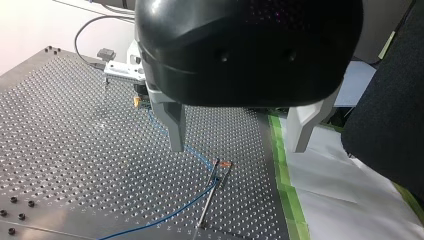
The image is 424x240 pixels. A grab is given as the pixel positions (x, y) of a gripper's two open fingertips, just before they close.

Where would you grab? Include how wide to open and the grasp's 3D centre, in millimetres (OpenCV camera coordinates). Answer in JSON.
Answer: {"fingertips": [[199, 204], [213, 211]], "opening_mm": 29, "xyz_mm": [-17, 153, 590]}

